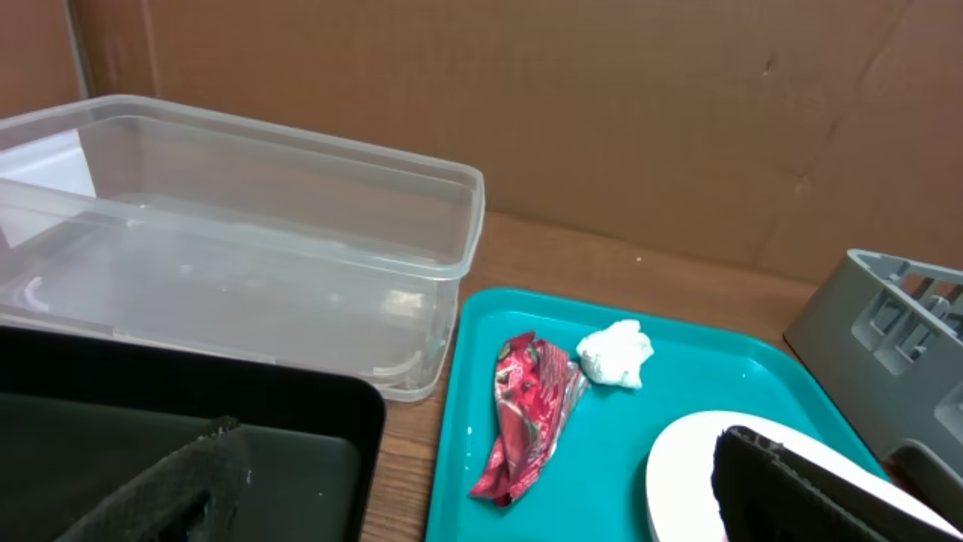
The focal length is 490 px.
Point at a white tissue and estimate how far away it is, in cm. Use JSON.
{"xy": [613, 351], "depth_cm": 36.4}
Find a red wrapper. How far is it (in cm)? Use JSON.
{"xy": [539, 378], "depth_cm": 33.7}
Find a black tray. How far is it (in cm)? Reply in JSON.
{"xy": [106, 399], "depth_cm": 26.8}
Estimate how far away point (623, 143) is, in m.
0.569
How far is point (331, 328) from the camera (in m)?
0.290
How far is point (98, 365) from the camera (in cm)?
25.7
